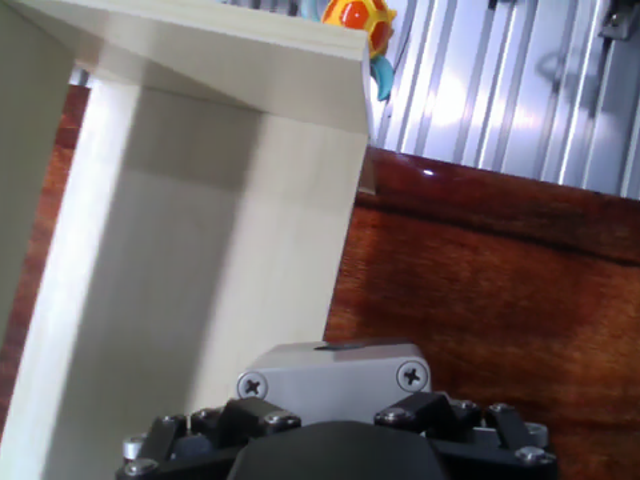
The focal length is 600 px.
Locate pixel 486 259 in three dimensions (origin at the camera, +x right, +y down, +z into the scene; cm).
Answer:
(15.2, 1.8, 54.7)

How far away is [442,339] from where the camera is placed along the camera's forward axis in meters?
0.548

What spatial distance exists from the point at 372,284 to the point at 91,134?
12.71 inches

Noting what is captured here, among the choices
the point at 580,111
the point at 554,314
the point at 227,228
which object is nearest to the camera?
the point at 227,228

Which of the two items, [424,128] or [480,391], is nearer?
[480,391]

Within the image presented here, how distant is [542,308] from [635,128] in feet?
0.650

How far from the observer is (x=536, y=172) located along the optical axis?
567 millimetres

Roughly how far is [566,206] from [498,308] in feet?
0.368

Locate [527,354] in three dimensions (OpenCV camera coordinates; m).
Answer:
(0.186, 0.102, 0.535)

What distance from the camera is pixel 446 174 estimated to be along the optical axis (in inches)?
22.01

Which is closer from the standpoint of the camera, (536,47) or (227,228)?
(227,228)

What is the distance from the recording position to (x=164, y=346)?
0.287m

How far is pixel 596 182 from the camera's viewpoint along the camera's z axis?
563 mm

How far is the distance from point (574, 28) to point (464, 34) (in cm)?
10.5

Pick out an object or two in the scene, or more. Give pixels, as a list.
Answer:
- grey block (334, 371)

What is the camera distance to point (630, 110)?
1.853 feet

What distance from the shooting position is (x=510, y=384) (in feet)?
1.756

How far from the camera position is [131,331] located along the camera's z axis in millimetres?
291
